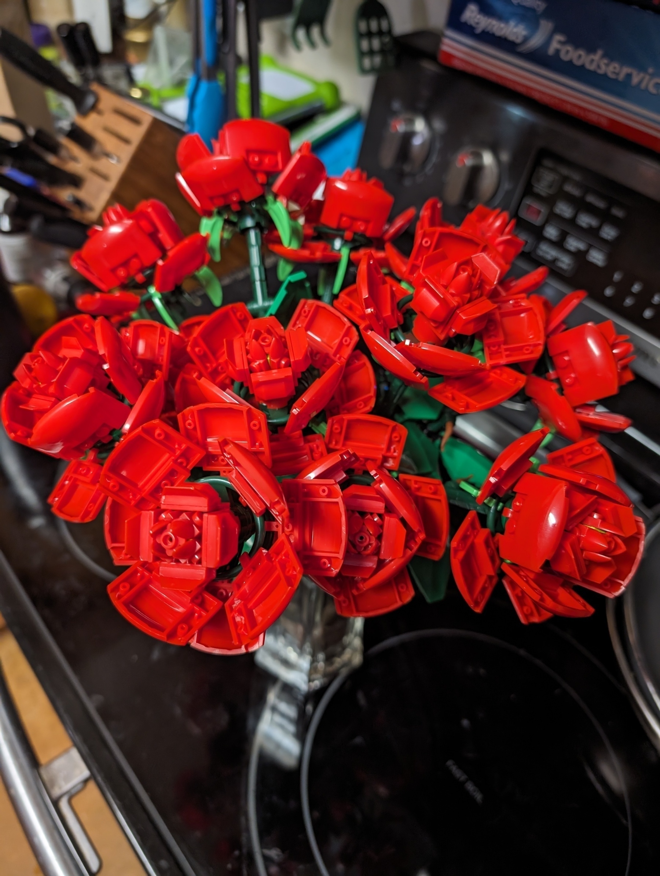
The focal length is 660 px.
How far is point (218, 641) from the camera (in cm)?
33.9
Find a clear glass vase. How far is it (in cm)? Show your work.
Location: (311, 641)
Opposite edges: (278, 678), (336, 611)
Apparent size = sqrt((336 - 278)^2 + (678 - 611)^2) = 89 px
Physical size: about 7.1 cm
Depth = focal length * physical size / apparent size = 660 * 7.1 / 89 = 52.7 cm
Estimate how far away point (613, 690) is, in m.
0.55
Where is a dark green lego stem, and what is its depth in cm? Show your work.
Location: (255, 259)
Opposite edges: (248, 216), (262, 308)
Apparent size = sqrt((262 - 248)^2 + (308 - 216)^2) = 93 px
Physical size: about 6.2 cm
Depth = focal length * physical size / apparent size = 660 * 6.2 / 93 = 44.0 cm
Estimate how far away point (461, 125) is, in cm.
64.2
